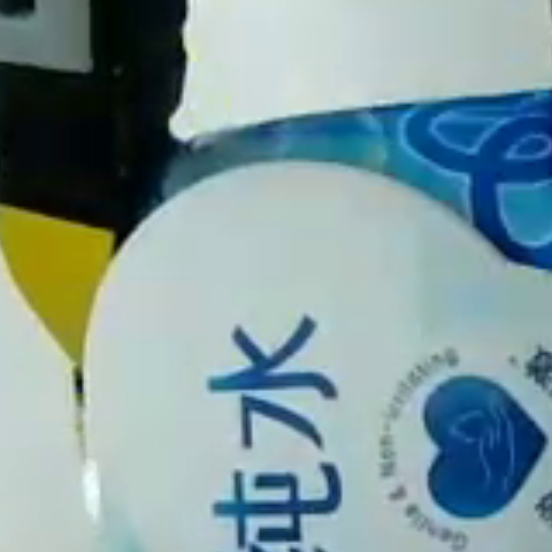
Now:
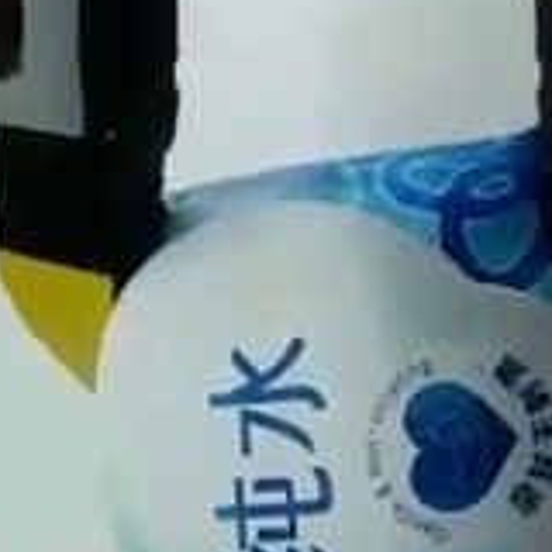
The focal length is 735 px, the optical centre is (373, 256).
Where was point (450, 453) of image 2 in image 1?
moved
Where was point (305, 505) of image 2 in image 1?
moved
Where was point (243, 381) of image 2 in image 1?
moved
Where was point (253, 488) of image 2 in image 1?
moved
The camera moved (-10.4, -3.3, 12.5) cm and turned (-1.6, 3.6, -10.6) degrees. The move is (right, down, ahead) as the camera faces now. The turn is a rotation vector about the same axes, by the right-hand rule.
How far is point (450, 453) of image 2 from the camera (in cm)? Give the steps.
In image 1: it moved, so can't triangulate
Estimated depth ~ 8.0 cm
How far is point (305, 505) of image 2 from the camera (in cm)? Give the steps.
In image 1: it moved, so can't triangulate
Estimated depth ~ 7.9 cm
